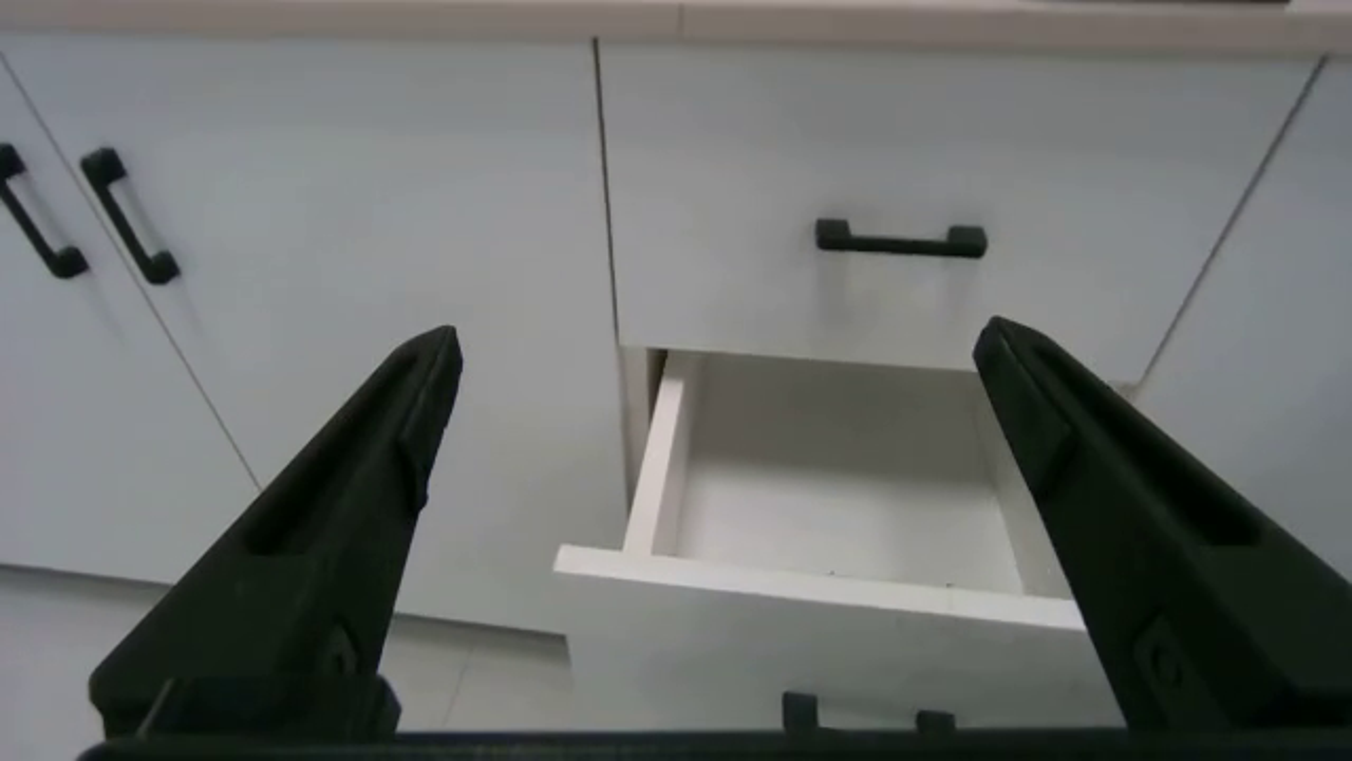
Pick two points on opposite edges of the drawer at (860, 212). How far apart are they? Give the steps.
Real span ≈ 35.8 cm
Opposite edges: (612, 206), (1224, 222)
Span in pixels = √((1224 - 612)² + (222 - 206)²) = 612 px
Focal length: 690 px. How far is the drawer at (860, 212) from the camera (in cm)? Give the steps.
Depth = focal length × real span / span in pixels = 690 × 35.8 / 612 = 40.4 cm
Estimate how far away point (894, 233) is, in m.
0.42
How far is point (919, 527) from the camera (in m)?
0.59
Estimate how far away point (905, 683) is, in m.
0.40
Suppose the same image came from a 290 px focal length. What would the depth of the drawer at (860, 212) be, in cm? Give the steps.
Depth = focal length × real span / span in pixels = 290 × 35.8 / 612 = 17.0 cm
